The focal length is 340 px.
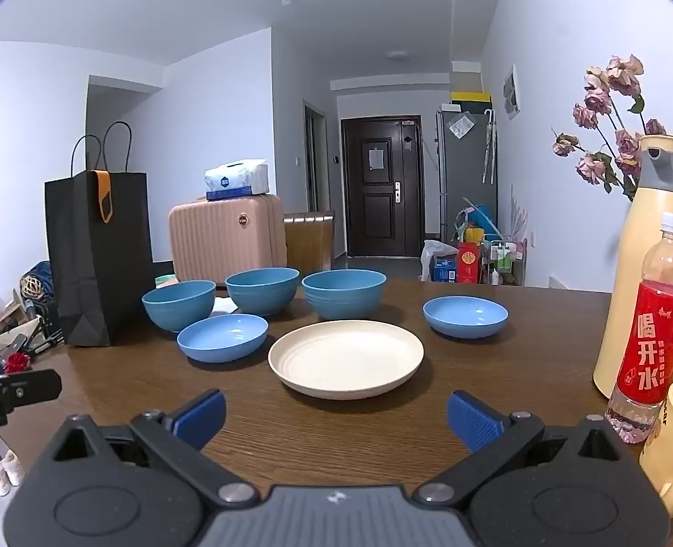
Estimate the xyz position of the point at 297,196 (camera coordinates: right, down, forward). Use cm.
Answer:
(-40.5, -80.3, 347.9)

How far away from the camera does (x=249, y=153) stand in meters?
2.971

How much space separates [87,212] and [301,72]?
3682 mm

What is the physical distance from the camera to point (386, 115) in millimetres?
4611

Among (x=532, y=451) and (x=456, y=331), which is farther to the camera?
(x=456, y=331)

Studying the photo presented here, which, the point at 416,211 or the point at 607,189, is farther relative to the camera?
the point at 416,211

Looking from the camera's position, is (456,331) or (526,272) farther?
(526,272)

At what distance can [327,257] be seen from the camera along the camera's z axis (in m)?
1.063

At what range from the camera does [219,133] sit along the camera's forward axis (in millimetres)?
2990

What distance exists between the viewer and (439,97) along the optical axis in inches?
169.41

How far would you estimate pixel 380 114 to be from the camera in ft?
15.199

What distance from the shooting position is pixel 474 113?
2.793 meters

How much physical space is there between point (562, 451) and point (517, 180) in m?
2.511

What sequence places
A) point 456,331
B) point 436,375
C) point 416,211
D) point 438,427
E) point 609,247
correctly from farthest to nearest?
point 416,211
point 609,247
point 456,331
point 436,375
point 438,427

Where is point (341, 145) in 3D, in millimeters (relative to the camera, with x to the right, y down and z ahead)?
(76, -1933, 4903)

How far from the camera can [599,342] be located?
439 millimetres

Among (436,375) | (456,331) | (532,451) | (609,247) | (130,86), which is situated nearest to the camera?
(532,451)

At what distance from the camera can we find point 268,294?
0.610 metres

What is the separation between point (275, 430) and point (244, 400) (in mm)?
72

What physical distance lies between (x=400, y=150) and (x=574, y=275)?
3963mm

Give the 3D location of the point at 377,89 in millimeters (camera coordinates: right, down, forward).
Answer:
(580, -2728, 4463)

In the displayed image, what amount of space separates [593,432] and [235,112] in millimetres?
3424

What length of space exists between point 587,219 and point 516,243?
102.7 centimetres
